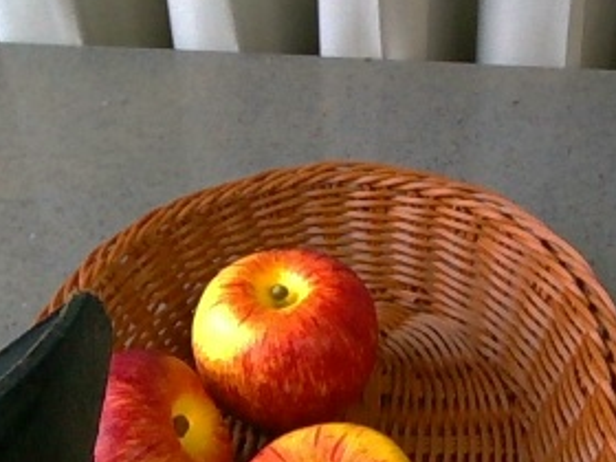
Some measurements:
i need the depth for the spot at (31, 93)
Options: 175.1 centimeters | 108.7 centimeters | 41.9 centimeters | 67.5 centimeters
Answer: 67.5 centimeters
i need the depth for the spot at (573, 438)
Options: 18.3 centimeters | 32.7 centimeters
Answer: 32.7 centimeters
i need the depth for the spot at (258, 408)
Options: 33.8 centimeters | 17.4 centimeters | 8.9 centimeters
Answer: 33.8 centimeters
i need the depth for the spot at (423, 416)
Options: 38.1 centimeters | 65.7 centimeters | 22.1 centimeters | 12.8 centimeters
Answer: 38.1 centimeters
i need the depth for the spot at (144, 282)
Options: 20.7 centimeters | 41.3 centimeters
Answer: 41.3 centimeters
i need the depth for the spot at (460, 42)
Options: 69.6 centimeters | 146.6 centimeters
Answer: 69.6 centimeters
